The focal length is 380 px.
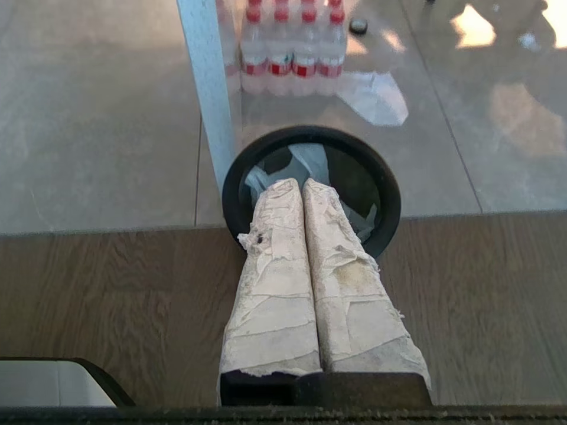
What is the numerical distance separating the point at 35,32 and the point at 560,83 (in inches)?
60.09

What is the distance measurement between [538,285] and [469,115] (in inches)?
17.85

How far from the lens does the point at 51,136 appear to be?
36.13 inches

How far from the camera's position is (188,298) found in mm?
726

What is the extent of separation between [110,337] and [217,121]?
1.446 ft

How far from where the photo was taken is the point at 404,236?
2.660 feet

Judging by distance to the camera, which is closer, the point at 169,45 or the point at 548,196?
the point at 548,196

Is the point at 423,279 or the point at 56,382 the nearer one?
the point at 56,382

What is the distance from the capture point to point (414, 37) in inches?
45.76

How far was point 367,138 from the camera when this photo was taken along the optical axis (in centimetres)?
94.3

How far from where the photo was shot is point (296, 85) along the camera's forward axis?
0.989 metres

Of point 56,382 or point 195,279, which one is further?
point 195,279

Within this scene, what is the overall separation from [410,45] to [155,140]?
0.788 m

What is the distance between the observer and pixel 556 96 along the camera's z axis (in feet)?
3.445

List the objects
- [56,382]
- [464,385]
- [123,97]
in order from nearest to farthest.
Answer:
[56,382]
[464,385]
[123,97]

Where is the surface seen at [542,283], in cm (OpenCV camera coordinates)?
(51.5, 14.2, 77.7)

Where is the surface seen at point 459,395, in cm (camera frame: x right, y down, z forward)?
(30.0, 31.4, 66.2)

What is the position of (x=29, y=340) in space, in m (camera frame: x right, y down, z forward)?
(-0.465, 0.235, 0.676)

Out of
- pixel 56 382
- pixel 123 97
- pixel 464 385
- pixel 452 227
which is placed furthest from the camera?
pixel 123 97

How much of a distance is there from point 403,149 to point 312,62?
0.303 meters

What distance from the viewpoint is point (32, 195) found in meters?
0.830

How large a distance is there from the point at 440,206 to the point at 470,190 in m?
0.086

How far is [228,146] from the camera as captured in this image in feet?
2.022
